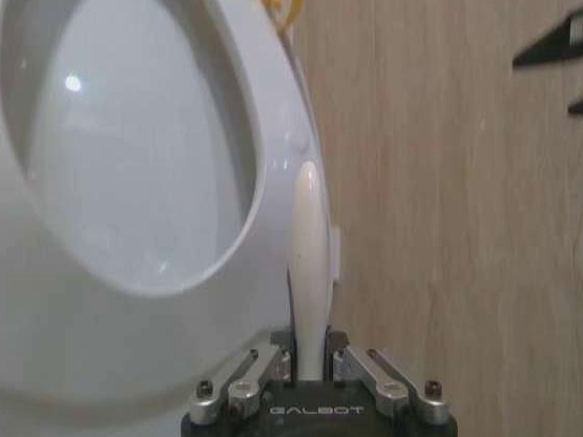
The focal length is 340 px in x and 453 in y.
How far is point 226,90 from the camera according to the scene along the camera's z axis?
1.258 ft

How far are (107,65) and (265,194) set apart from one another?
0.178 m

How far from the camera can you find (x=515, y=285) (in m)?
0.477

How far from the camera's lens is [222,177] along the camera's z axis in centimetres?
37.5

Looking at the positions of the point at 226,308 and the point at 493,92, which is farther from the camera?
the point at 493,92

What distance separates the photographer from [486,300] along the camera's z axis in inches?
19.83

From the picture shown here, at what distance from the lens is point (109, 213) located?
29.8 centimetres

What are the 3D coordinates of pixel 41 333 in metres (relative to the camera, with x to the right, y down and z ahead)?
(-0.164, 0.057, 0.220)

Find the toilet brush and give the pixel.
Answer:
(309, 263)

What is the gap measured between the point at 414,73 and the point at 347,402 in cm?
60.8

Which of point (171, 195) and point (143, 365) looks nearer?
point (143, 365)

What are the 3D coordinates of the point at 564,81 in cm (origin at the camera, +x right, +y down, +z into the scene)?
(37.0, -13.9, 45.9)

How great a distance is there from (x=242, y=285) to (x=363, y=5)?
619 mm

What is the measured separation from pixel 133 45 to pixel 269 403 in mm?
332

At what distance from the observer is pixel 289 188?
348mm

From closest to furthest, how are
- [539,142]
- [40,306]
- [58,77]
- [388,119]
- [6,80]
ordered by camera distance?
[40,306] → [6,80] → [58,77] → [539,142] → [388,119]

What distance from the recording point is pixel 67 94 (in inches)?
11.90

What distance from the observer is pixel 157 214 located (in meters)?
0.326
